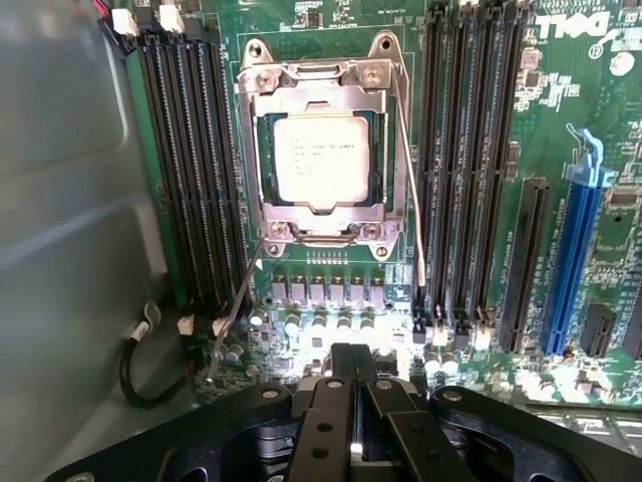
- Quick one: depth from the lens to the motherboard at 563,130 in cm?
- 16.9 cm
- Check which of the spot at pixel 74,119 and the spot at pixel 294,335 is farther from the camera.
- the spot at pixel 294,335
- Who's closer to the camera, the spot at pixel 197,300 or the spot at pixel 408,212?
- the spot at pixel 408,212
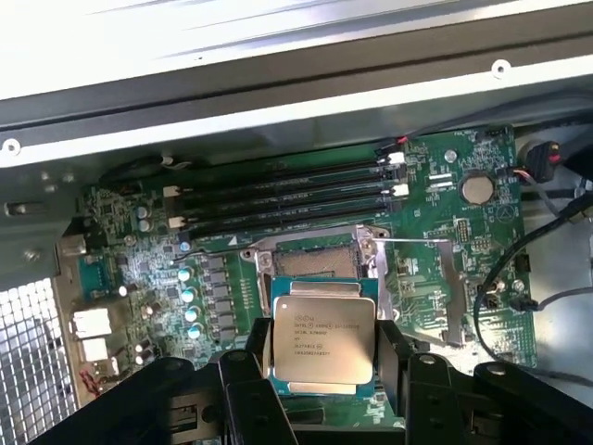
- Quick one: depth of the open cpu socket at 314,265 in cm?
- 25.1 cm
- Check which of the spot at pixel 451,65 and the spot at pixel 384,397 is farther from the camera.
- the spot at pixel 384,397
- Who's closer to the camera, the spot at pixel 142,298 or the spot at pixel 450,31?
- the spot at pixel 450,31
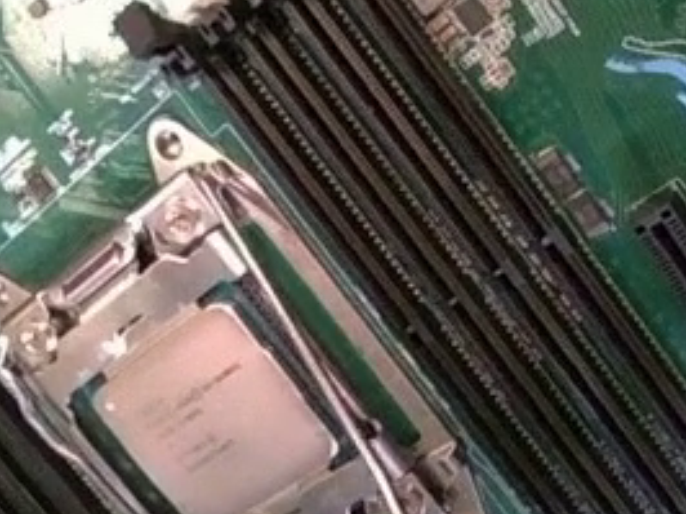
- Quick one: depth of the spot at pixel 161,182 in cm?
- 19.8 cm
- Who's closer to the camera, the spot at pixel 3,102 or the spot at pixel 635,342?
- the spot at pixel 635,342
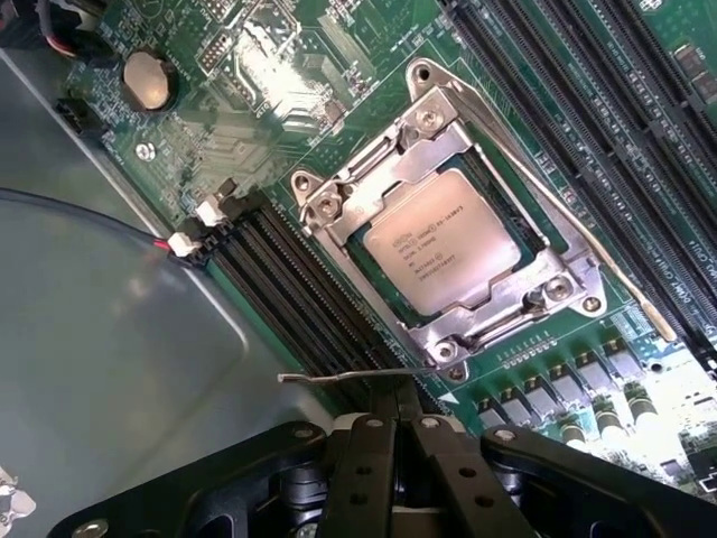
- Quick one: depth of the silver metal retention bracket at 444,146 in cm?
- 13.8 cm
